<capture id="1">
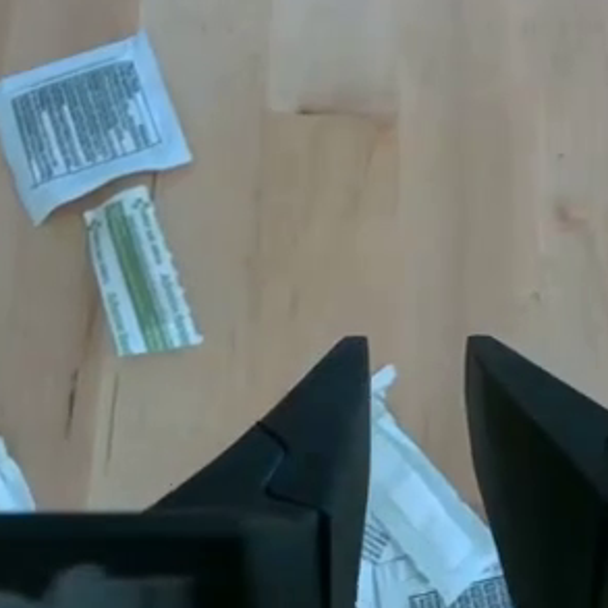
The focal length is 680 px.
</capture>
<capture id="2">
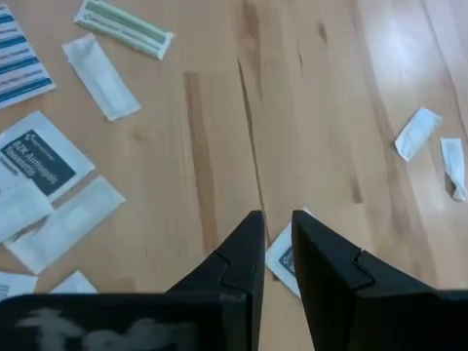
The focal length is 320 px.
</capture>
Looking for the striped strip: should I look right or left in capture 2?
Left.
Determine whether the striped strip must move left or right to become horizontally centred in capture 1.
Right.
